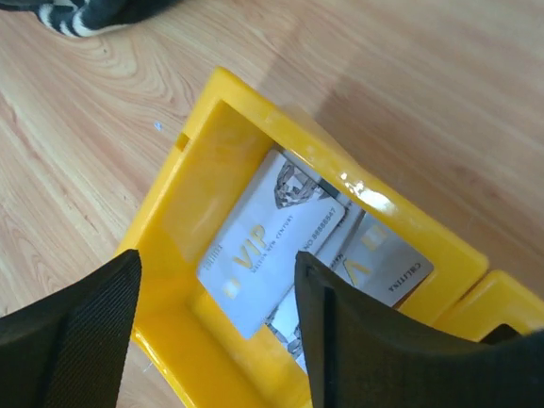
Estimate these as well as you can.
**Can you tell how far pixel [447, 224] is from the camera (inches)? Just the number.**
7.7

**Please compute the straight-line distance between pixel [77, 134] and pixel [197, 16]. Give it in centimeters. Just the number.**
14.6

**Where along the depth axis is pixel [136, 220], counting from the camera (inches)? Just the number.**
7.3

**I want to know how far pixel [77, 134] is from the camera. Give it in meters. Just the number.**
0.327

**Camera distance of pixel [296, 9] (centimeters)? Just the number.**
23.0

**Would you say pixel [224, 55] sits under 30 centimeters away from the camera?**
yes

